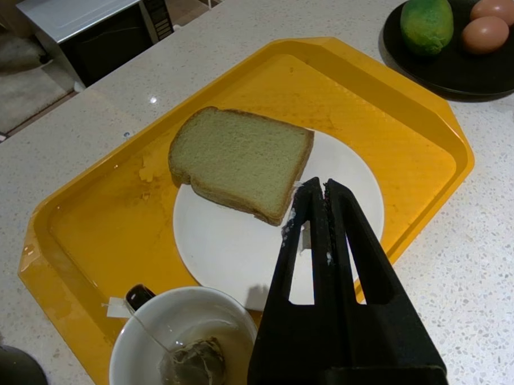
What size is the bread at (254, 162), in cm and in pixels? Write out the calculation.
True size ~ 13.2 cm
Endpoints: (177, 132), (297, 179)
Apparent size = sqrt((297 - 177)**2 + (179 - 132)**2) = 129 px
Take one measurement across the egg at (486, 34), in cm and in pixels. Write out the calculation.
True size ~ 5.7 cm
Endpoints: (462, 40), (508, 29)
Apparent size = sqrt((508 - 462)**2 + (40 - 29)**2) = 47 px
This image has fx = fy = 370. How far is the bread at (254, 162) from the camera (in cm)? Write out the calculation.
Distance from the camera = focal length * true size / apparent size = 370 * 13.2 / 129 = 37.9 cm
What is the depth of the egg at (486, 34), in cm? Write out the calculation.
Distance from the camera = focal length * true size / apparent size = 370 * 5.7 / 47 = 44.9 cm
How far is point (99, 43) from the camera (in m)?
1.534
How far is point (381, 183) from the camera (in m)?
0.396
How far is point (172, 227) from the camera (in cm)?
37.3
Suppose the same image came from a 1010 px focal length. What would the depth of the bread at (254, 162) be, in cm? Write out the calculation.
Distance from the camera = focal length * true size / apparent size = 1010 * 13.2 / 129 = 103.3 cm
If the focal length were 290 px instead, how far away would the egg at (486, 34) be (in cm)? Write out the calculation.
Distance from the camera = focal length * true size / apparent size = 290 * 5.7 / 47 = 35.2 cm
